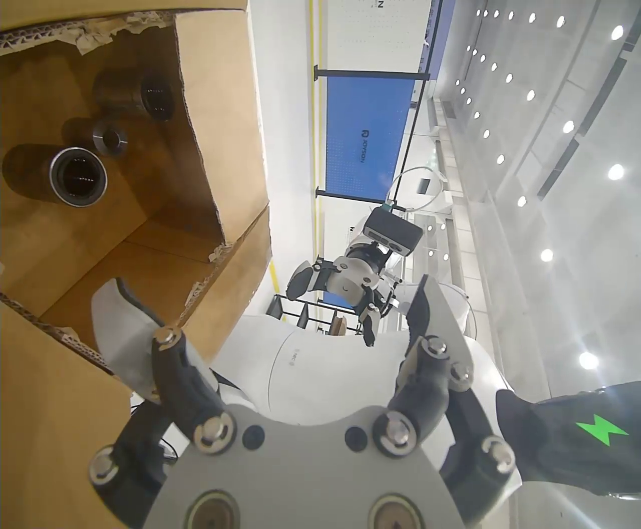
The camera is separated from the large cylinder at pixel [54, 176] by 6.8 inches.
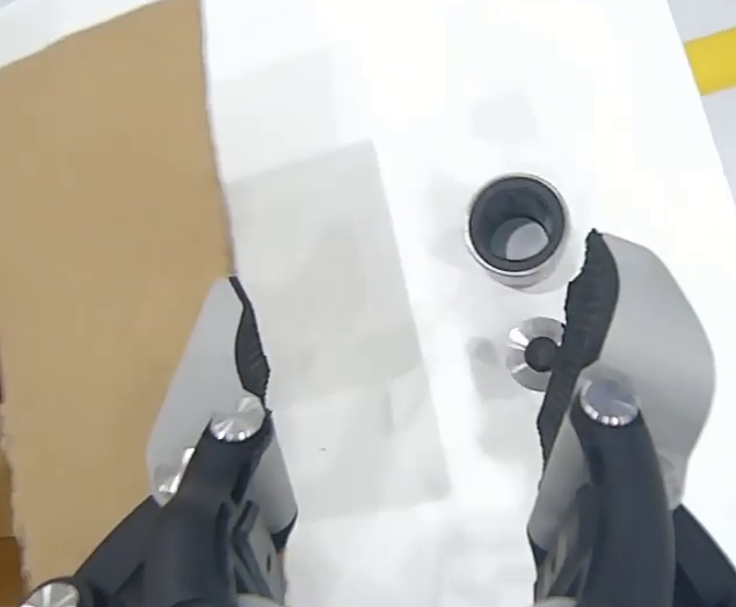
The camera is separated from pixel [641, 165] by 12.2 inches.
